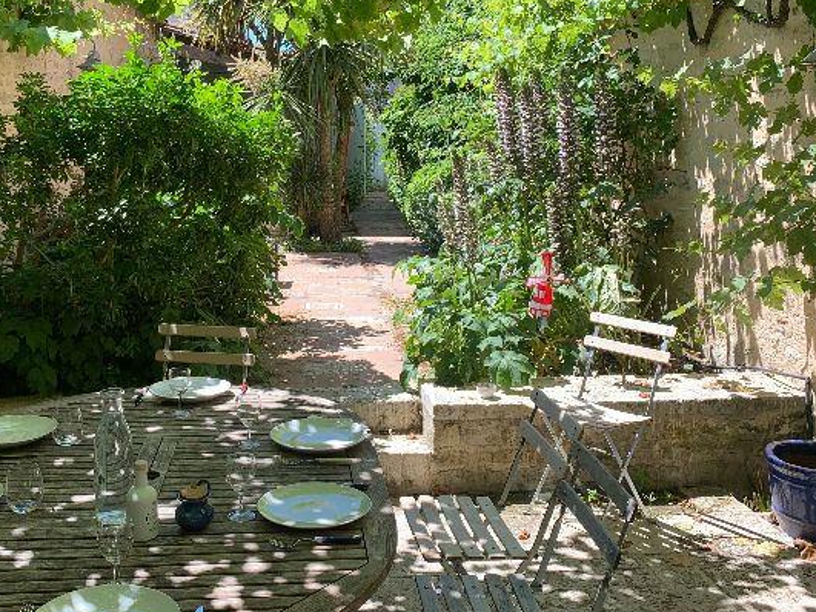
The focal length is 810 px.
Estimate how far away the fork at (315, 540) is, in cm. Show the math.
Opposite edges: (269, 542), (362, 540)
True size: about 25.3 cm
Apparent size = sqrt((362 - 269)^2 + (542 - 540)^2) = 93 px
Distance = focal length * true size / apparent size = 810 * 25.3 / 93 = 220.4 cm
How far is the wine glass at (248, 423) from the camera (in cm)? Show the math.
Opposite edges: (248, 388), (248, 452)
True size: about 25.7 cm
Apparent size = 452 - 388 = 64 px
Distance = focal length * true size / apparent size = 810 * 25.7 / 64 = 325.3 cm
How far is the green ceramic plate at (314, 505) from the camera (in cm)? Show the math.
Opposite edges: (256, 505), (371, 505)
True size: about 33.4 cm
Apparent size = 371 - 256 = 115 px
Distance = focal length * true size / apparent size = 810 * 33.4 / 115 = 235.3 cm
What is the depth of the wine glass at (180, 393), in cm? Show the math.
Opposite edges: (179, 367), (179, 418)
True size: about 21.8 cm
Apparent size = 418 - 367 = 51 px
Distance = focal length * true size / apparent size = 810 * 21.8 / 51 = 346.2 cm
